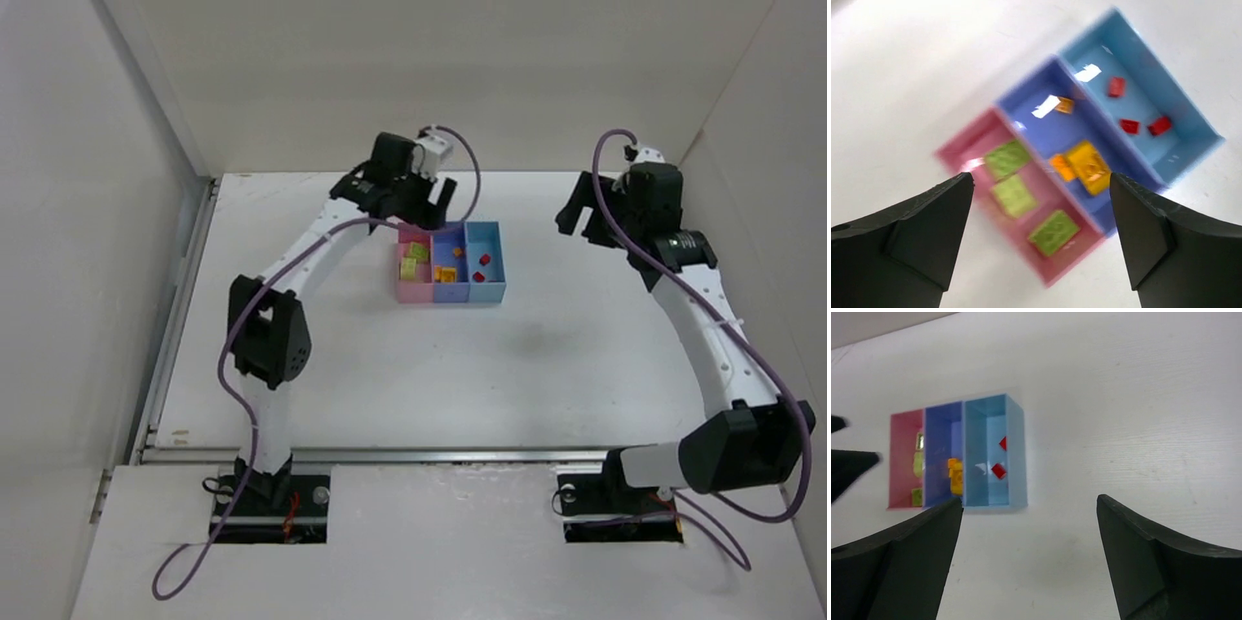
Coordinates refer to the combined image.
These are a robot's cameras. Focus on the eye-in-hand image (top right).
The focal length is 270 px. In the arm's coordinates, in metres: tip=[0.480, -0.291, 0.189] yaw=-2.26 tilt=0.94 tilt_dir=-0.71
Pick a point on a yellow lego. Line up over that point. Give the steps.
Yellow lego: pixel (1088, 166)
Spot straight below the gripper: (1040, 169)
Offset right in the image ≈ 0.055 m
Offset up in the image ≈ 0.004 m
Image right, in the arm's axes = (cos(yaw), sin(yaw)) = (cos(-2.26), sin(-2.26)) = (-0.636, -0.772)
Image up, in the arm's axes = (-sin(yaw), cos(yaw)) = (0.772, -0.636)
Move = offset right × image right + offset up × image up = 0.055 × (-0.636, -0.772) + 0.004 × (0.772, -0.636) = (-0.032, -0.045) m
Goal = tip + move = (0.480, -0.291) + (-0.032, -0.045) = (0.448, -0.336) m
Length of the move = √((-0.032)² + (-0.045)²) = 0.055 m
Lined up before the move (within 0.02 m)? 0.055 ≥ 0.02, so no
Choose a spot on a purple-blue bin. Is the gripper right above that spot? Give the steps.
Purple-blue bin: pixel (1092, 128)
Spot straight below the gripper: (1040, 169)
Offset right in the image ≈ 0.062 m
Offset up in the image ≈ 0.049 m
Image right, in the arm's axes = (cos(yaw), sin(yaw)) = (cos(-2.26), sin(-2.26)) = (-0.636, -0.772)
Image up, in the arm's axes = (-sin(yaw), cos(yaw)) = (0.772, -0.636)
Move = offset right × image right + offset up × image up = 0.062 × (-0.636, -0.772) + 0.049 × (0.772, -0.636) = (-0.002, -0.079) m
Goal = tip + move = (0.480, -0.291) + (-0.002, -0.079) = (0.478, -0.370) m
Length of the move = √((-0.002)² + (-0.079)²) = 0.079 m
Lined up (within 0.02 m)? 0.079 ≥ 0.02, so no
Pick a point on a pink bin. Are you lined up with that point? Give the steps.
Pink bin: pixel (958, 149)
Spot straight below the gripper: (1040, 169)
Offset right in the image ≈ -0.089 m
Offset up in the image ≈ 0.023 m
Image right, in the arm's axes = (cos(yaw), sin(yaw)) = (cos(-2.26), sin(-2.26)) = (-0.636, -0.772)
Image up, in the arm's axes = (-sin(yaw), cos(yaw)) = (0.772, -0.636)
Move = offset right × image right + offset up × image up = -0.089 × (-0.636, -0.772) + 0.023 × (0.772, -0.636) = (0.074, 0.054) m
Goal = tip + move = (0.480, -0.291) + (0.074, 0.054) = (0.554, -0.237) m
Length of the move = √(0.074² + 0.054²) = 0.092 m
Lined up (within 0.02 m)? 0.092 ≥ 0.02, so no
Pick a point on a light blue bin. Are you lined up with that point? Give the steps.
Light blue bin: pixel (1142, 98)
Spot straight below the gripper: (1040, 169)
Offset right in the image ≈ 0.124 m
Offset up in the image ≈ 0.085 m
Image right, in the arm's axes = (cos(yaw), sin(yaw)) = (cos(-2.26), sin(-2.26)) = (-0.636, -0.772)
Image up, in the arm's axes = (-sin(yaw), cos(yaw)) = (0.772, -0.636)
Move = offset right × image right + offset up × image up = 0.124 × (-0.636, -0.772) + 0.085 × (0.772, -0.636) = (-0.013, -0.150) m
Goal = tip + move = (0.480, -0.291) + (-0.013, -0.150) = (0.467, -0.441) m
Length of the move = √((-0.013)² + (-0.150)²) = 0.151 m
Lined up (within 0.02 m)? 0.151 ≥ 0.02, so no
